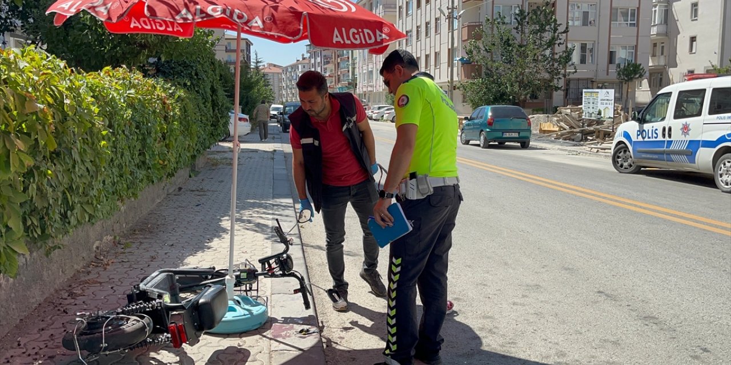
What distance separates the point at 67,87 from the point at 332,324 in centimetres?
270

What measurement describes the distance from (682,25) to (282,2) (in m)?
54.6

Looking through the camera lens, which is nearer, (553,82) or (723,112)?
(723,112)

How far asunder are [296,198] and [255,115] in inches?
670

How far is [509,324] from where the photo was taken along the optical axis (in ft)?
15.6

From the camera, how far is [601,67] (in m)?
48.8

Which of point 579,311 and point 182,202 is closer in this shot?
point 579,311

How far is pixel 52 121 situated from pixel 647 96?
59.6m

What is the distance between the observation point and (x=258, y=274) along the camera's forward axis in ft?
14.9

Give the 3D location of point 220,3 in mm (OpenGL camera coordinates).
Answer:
(-896, 1103, -3654)

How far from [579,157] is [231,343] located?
17.8 metres

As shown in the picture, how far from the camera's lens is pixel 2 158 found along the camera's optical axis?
10.3 feet

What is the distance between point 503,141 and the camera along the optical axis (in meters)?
23.2

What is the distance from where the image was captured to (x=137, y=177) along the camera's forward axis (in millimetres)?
6684

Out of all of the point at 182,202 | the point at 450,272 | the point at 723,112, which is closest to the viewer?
the point at 450,272

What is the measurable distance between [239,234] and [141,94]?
207cm

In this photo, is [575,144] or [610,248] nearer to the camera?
[610,248]

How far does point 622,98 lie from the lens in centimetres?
5041

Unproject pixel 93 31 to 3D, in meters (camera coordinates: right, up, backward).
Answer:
(-4.82, 2.68, -10.53)

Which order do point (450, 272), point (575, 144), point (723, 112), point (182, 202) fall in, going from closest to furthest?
point (450, 272) < point (182, 202) < point (723, 112) < point (575, 144)

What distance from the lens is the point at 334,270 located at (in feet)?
16.4

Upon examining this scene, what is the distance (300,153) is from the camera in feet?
15.4

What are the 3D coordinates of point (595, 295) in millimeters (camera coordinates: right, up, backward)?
(2093, -1025, -5387)
